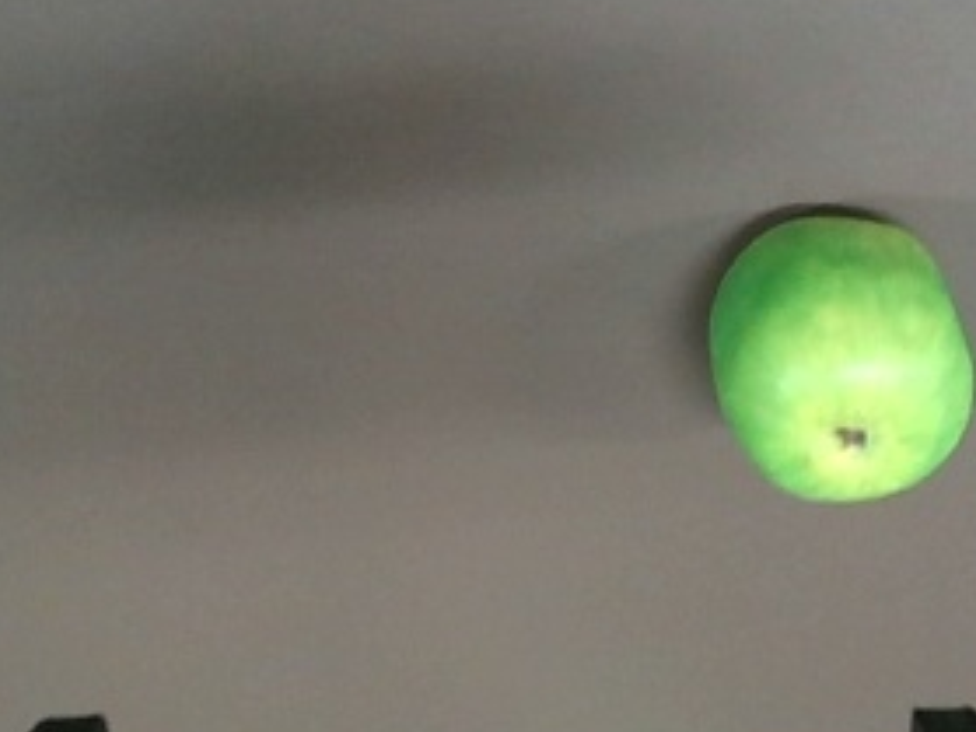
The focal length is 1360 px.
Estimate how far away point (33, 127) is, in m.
0.407
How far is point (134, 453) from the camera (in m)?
0.467
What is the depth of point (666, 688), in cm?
52.5
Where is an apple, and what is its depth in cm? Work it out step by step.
Position in the image: (841, 355)
Endpoints: (792, 219), (884, 494)
Apparent size = sqrt((884 - 792)^2 + (494 - 219)^2) = 290 px
True size ≈ 8.5 cm
Distance from the camera = focal length * true size / apparent size = 1360 * 8.5 / 290 = 39.9 cm
